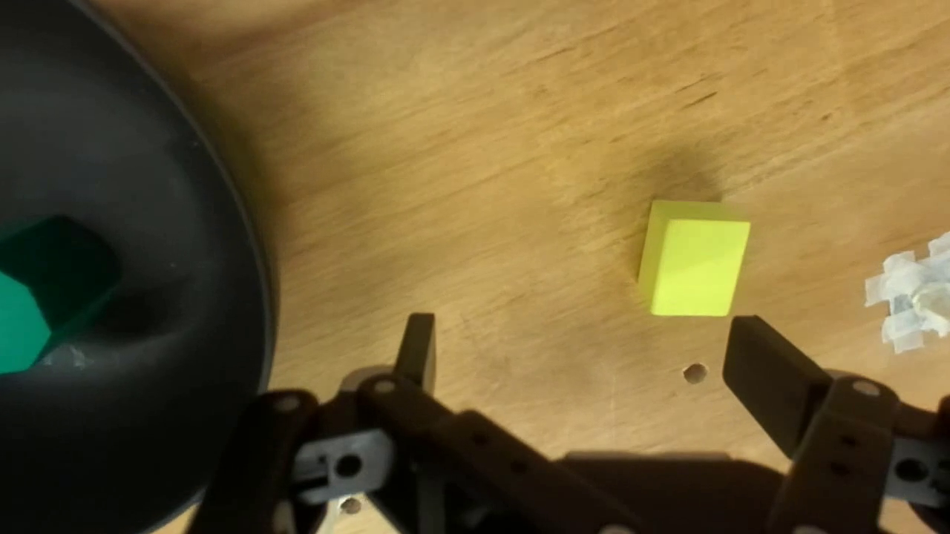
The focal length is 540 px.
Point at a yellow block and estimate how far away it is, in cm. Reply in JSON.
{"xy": [698, 232], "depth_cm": 17.9}
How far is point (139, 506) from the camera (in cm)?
16.2
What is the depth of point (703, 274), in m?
0.184
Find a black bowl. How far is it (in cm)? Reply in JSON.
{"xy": [120, 412], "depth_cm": 19.6}
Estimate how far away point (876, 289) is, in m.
0.224
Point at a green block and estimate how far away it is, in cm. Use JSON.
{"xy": [57, 260], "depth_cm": 17.0}
